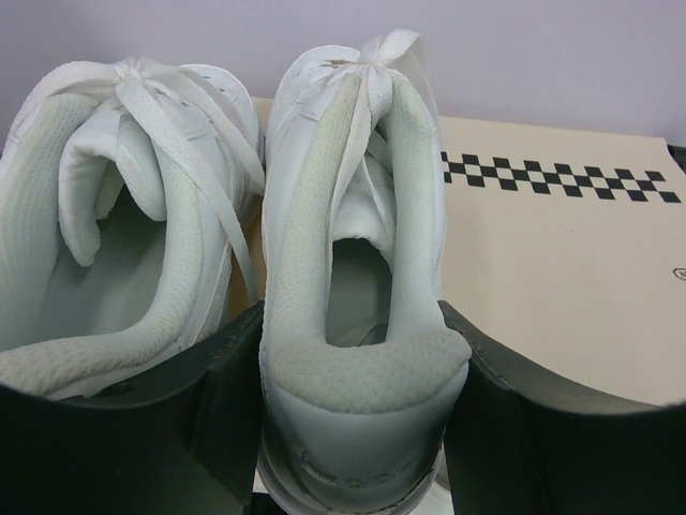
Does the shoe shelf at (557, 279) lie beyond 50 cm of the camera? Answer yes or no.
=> No.
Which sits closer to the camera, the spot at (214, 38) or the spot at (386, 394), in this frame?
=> The spot at (386, 394).
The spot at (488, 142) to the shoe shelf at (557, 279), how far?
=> Approximately 13.6 cm.
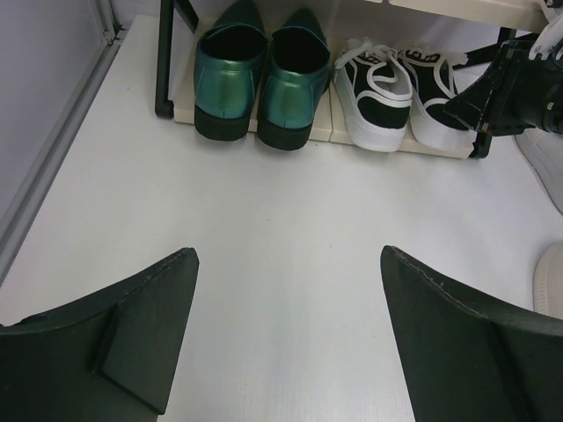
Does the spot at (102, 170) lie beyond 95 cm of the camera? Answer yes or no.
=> No.
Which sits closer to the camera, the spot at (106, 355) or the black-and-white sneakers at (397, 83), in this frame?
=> The spot at (106, 355).
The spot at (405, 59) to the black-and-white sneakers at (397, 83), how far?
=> Approximately 9.7 cm.
